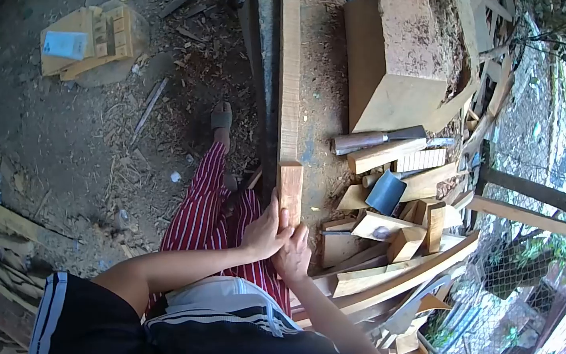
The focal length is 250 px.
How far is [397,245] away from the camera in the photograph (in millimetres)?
563

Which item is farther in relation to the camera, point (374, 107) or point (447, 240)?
point (447, 240)

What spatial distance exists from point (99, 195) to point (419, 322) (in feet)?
5.677

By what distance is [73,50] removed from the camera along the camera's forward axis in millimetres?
492

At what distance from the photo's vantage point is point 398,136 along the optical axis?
54.9 cm

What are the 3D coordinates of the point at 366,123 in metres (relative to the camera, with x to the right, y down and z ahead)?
(0.189, -0.116, 0.523)

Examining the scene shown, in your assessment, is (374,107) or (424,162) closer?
(374,107)

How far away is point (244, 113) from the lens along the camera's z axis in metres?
1.090

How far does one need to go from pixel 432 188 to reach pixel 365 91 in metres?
0.392

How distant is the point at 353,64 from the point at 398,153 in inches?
9.43

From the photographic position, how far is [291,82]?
47.3 centimetres

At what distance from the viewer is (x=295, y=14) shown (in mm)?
422

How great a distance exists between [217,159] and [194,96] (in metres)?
0.374

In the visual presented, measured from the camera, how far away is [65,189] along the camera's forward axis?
3.253 ft

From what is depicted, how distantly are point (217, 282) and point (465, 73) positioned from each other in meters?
0.695

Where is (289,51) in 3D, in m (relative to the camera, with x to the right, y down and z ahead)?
(0.016, -0.251, 0.450)

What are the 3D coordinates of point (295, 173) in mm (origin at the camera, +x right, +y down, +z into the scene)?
(25, -6, 492)

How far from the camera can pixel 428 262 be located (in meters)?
0.579

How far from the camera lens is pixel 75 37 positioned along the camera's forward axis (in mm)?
471

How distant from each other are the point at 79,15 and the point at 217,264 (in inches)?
33.57
